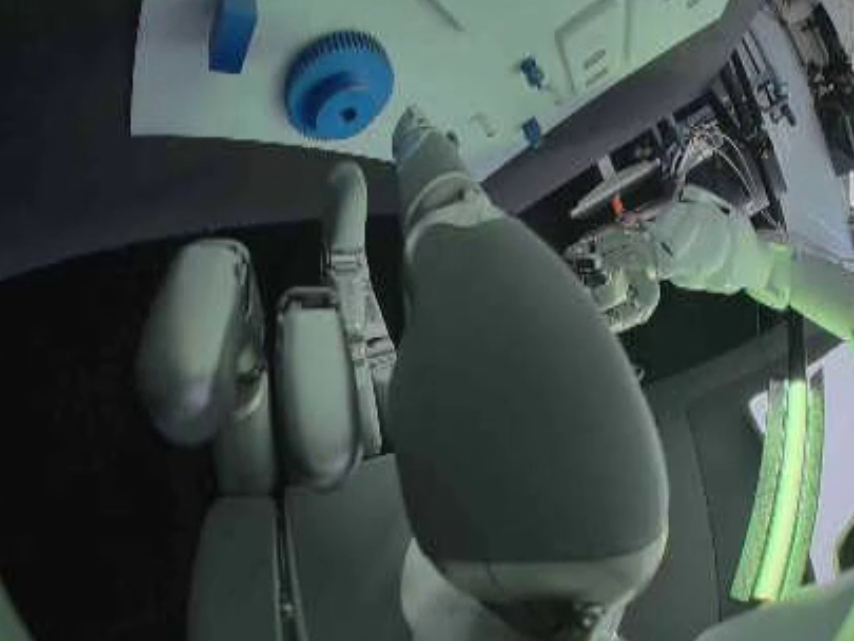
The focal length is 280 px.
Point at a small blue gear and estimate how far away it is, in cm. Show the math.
Position in the image: (340, 83)
Opposite edges: (339, 32), (339, 138)
Size in the image = 138 - 32 = 106 px
Physical size ≈ 4.6 cm
Distance = focal length × physical size / size in the image = 280 × 4.6 / 106 = 12.2 cm
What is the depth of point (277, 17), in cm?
8.9
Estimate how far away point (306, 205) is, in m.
0.259
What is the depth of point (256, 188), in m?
0.194
